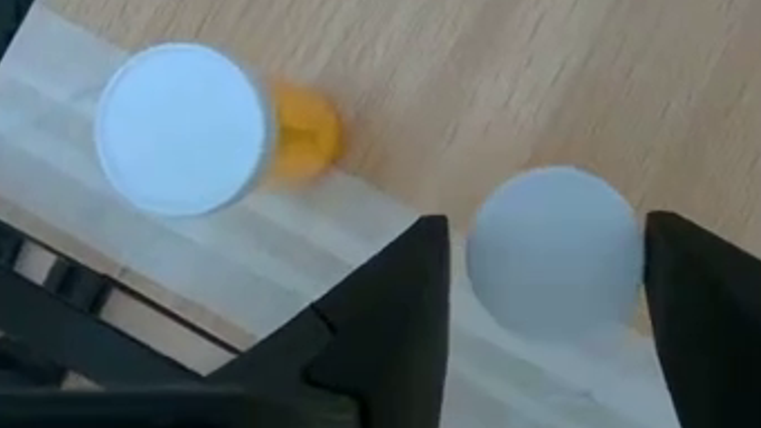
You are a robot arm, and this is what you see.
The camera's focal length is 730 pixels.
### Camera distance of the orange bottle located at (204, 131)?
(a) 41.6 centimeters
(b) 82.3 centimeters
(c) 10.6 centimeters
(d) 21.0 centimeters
(c) 10.6 centimeters

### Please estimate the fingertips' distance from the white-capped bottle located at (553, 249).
0.9 centimeters.

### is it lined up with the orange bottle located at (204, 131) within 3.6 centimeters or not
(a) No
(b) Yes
(a) No

